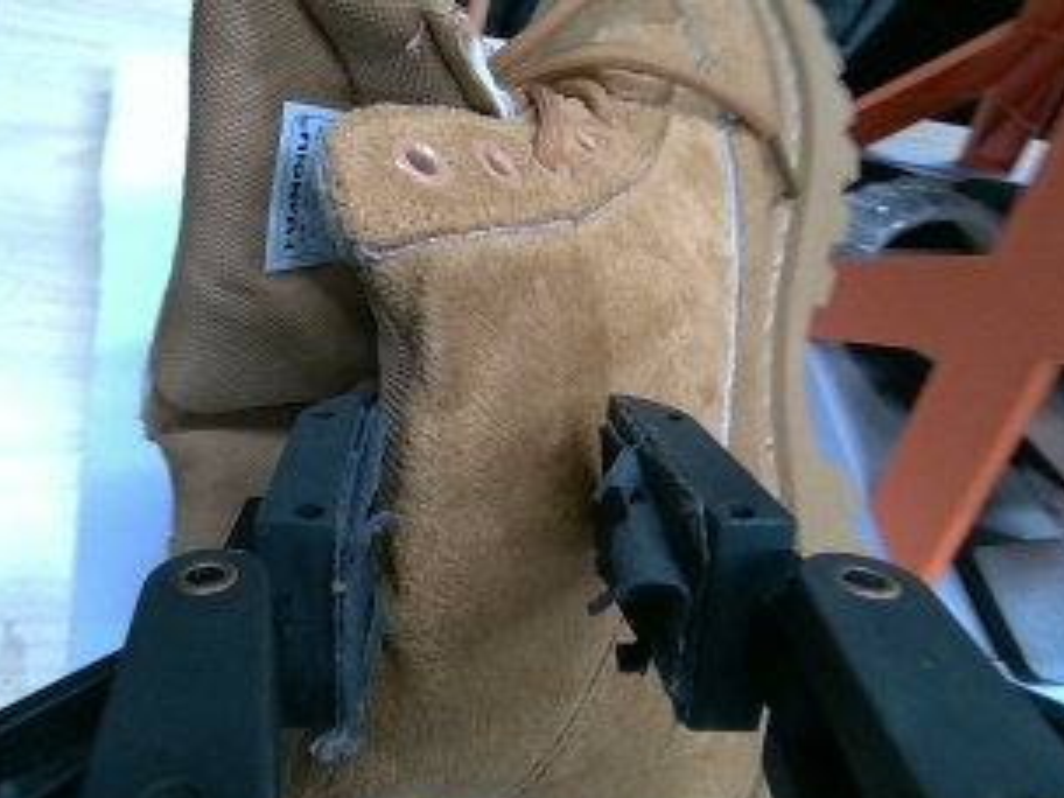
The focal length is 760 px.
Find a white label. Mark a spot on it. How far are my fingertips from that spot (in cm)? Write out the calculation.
Where the fingertips would meet: pixel (491, 470), depth: about 11.4 cm
White label: pixel (299, 236), depth: about 11.7 cm
Ahead = object depth - fingertip depth = 11.7 - 11.4 = 0.3 cm
Right of the fingertips: about -2.9 cm
Down from the fingertips: about -3.6 cm
Straight-line distance = sqrt(ahead^2 + right^2 + down^2) = sqrt(0.3^2 + (-2.9)^2 + (-3.6)^2) = 4.6 cm
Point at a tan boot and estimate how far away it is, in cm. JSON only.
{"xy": [589, 239], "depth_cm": 12.9}
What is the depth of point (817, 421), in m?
0.296
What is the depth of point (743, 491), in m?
0.080
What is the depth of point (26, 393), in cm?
23.2
